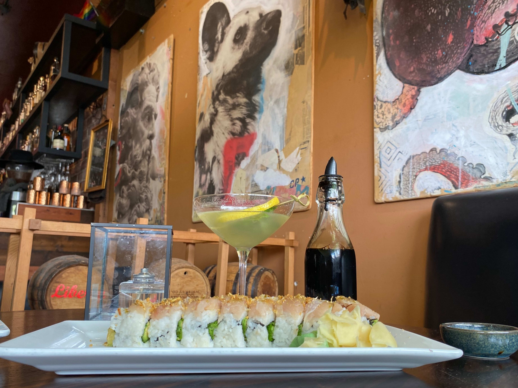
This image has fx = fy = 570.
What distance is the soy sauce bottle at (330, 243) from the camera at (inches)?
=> 28.0 inches
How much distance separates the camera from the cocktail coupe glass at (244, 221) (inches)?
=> 26.0 inches
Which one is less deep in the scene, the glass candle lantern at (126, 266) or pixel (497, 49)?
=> the glass candle lantern at (126, 266)
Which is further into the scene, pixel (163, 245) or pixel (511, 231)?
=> pixel (511, 231)
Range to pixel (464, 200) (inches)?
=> 40.4 inches
